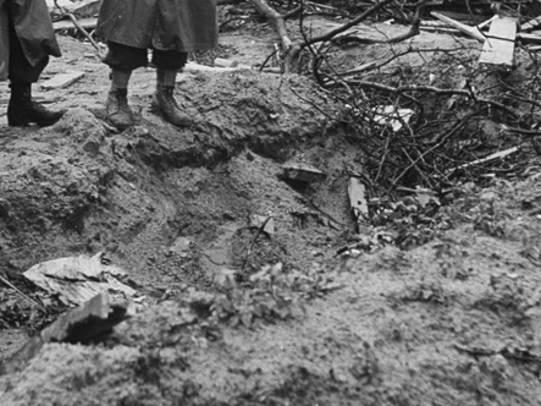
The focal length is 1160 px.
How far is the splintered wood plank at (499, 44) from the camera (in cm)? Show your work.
Edge pixels: (503, 16), (495, 66)
Actual span ≈ 35.9 cm
Apparent span = sqrt((503 - 495)^2 + (66 - 16)^2) = 51 px
Distance from the camera = focal length * actual span / apparent span = 1160 * 35.9 / 51 = 816.5 cm
